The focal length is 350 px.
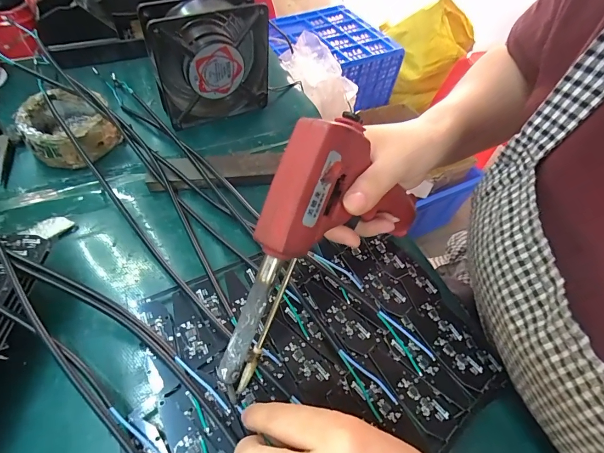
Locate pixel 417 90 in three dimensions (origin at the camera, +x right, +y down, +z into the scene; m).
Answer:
(0.469, -0.559, 1.431)

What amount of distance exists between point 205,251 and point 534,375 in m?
0.242

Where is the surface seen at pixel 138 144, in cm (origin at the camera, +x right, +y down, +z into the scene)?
(-16.1, -8.0, 32.8)

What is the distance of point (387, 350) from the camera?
26.2 cm

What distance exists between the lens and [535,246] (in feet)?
0.625

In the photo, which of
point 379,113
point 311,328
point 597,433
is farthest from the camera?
point 379,113

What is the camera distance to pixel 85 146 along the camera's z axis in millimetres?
327

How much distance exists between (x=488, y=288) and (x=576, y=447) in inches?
3.27

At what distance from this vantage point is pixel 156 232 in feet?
1.008

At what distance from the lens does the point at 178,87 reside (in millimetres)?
380

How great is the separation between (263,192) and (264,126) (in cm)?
9.9

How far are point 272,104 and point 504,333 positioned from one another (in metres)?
0.353

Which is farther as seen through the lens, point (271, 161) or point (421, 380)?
point (271, 161)

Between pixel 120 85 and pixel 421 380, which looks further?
pixel 120 85

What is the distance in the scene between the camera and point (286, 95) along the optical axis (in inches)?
17.82

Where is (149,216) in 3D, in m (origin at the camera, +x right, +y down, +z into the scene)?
(-0.143, -0.009, 0.316)

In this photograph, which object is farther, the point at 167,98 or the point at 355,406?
the point at 167,98

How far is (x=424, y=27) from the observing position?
1.372 metres

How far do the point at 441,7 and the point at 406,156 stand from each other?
1.520m

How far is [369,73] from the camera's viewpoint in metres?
1.220

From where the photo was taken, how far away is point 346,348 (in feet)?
0.856

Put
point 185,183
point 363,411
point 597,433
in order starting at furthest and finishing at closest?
1. point 185,183
2. point 363,411
3. point 597,433

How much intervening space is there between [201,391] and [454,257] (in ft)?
1.095
